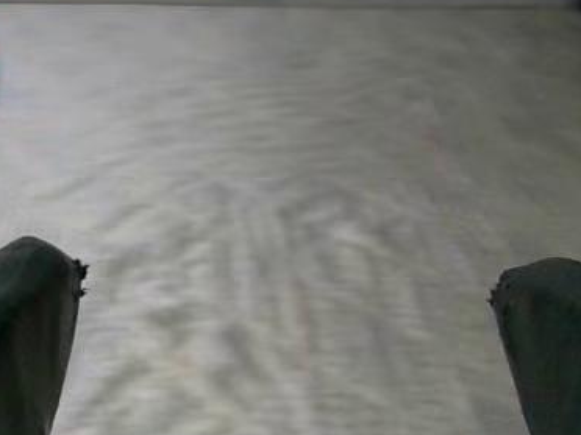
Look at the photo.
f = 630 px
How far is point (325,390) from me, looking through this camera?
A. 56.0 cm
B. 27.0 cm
A.
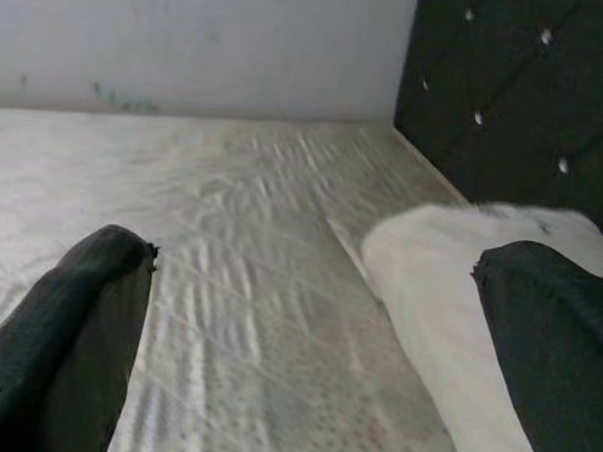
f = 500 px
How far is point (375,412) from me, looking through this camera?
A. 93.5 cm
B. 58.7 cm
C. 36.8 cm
B.
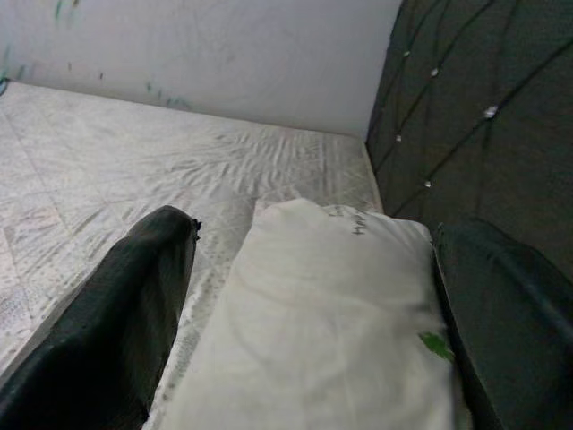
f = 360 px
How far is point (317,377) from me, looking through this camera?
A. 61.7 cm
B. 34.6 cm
B.
